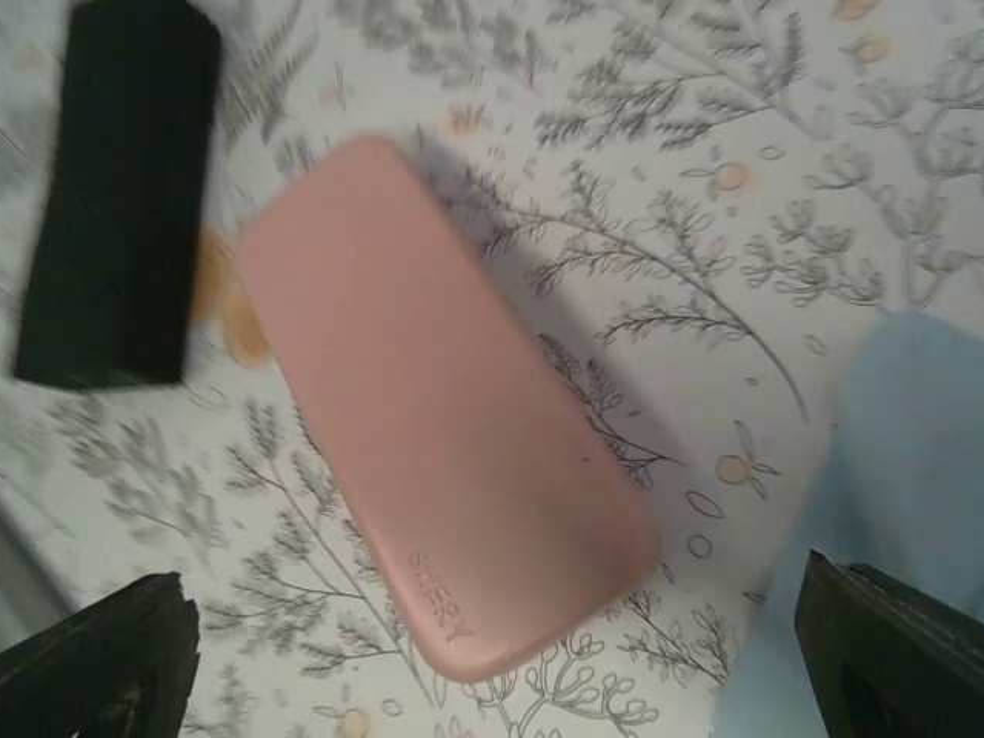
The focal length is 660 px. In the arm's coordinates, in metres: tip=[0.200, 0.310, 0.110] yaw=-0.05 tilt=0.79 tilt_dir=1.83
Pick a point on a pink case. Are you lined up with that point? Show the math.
Pink case: at (495, 503)
Going straight down, the gripper lands at: (601, 597)
Error right in the picture: about -0.026 m
Error up in the picture: about 0.023 m
Picture right, in the arm's axes = (cos(yaw), sin(yaw)) = (cos(-0.05), sin(-0.05)) = (0.999, -0.050)
Picture up, in the arm's axes = (-sin(yaw), cos(yaw)) = (0.050, 0.999)
Move = error right * picture right + error up * picture up = -0.026 * (0.999, -0.050) + 0.023 * (0.050, 0.999) = (-0.025, 0.024) m
New position = tip + move = (0.200, 0.310) + (-0.025, 0.024) = (0.175, 0.334) m
Distance to move = sqrt((-0.025)^2 + 0.024^2) = 0.035 m
Lined up (within 0.02 m)? 0.035 >= 0.02, so no
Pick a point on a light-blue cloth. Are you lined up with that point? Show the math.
Light-blue cloth: at (980, 491)
Going straight down, the gripper lands at: (601, 597)
Error right in the picture: about 0.091 m
Error up in the picture: about 0.025 m
Picture right, in the arm's axes = (cos(yaw), sin(yaw)) = (cos(-0.05), sin(-0.05)) = (0.999, -0.050)
Picture up, in the arm's axes = (-sin(yaw), cos(yaw)) = (0.050, 0.999)
Move = error right * picture right + error up * picture up = 0.091 * (0.999, -0.050) + 0.025 * (0.050, 0.999) = (0.092, 0.020) m
New position = tip + move = (0.200, 0.310) + (0.092, 0.020) = (0.292, 0.330) m
Distance to move = sqrt(0.092^2 + 0.020^2) = 0.094 m
Lined up (within 0.02 m)? 0.094 >= 0.02, so no
